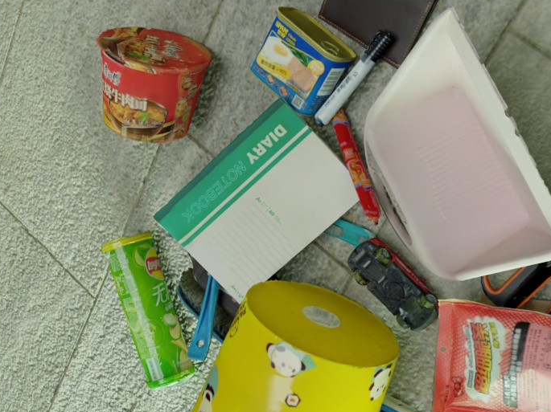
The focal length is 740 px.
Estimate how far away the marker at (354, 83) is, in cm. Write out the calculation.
Opposite edges: (389, 32), (318, 124)
Actual size across the view ≈ 12.9 cm
Size in the image = √((389 - 318)² + (124 - 32)²) = 116 px
Depth = focal length × actual size / size in the image = 740 × 12.9 / 116 = 82.3 cm
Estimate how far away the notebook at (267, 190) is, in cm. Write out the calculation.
Opposite edges: (198, 261), (324, 142)
Actual size across the view ≈ 20.3 cm
Size in the image = √((324 - 198)² + (261 - 142)²) = 173 px
Depth = focal length × actual size / size in the image = 740 × 20.3 / 173 = 86.8 cm
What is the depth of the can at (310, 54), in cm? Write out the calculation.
Opposite edges: (267, 33), (335, 87)
Actual size across the view ≈ 10.0 cm
Size in the image = √((335 - 267)² + (87 - 33)²) = 87 px
Depth = focal length × actual size / size in the image = 740 × 10.0 / 87 = 85.1 cm
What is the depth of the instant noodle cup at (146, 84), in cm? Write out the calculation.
Opposite edges: (154, 28), (154, 142)
Actual size across the view ≈ 14.4 cm
Size in the image = 142 - 28 = 114 px
Depth = focal length × actual size / size in the image = 740 × 14.4 / 114 = 93.5 cm
